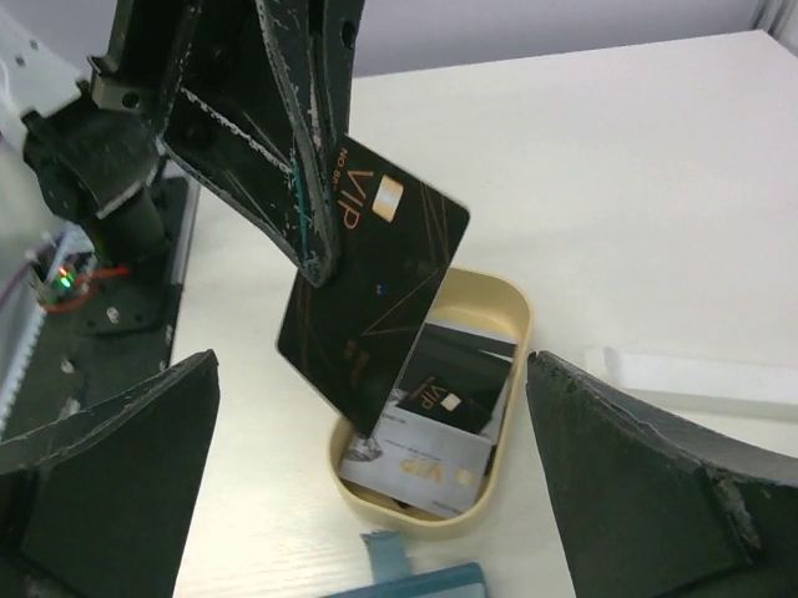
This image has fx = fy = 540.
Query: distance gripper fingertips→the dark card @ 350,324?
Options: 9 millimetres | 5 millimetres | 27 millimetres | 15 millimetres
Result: 27 millimetres
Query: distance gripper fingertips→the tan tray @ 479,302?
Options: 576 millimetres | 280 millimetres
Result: 280 millimetres
